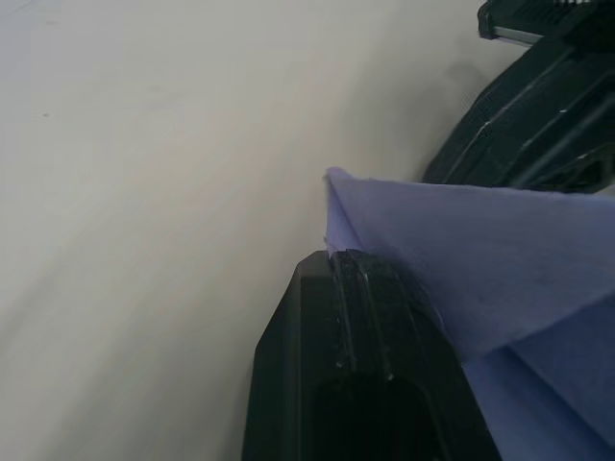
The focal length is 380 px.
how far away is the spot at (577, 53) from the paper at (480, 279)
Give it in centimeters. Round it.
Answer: 7 centimeters or so.
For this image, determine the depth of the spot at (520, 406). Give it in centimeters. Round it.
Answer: Estimated at 8 centimeters.
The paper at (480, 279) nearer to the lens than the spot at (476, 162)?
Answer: yes
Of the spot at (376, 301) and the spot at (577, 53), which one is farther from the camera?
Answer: The spot at (577, 53).
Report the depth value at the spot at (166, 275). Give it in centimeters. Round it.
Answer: I'd estimate 10 centimeters.
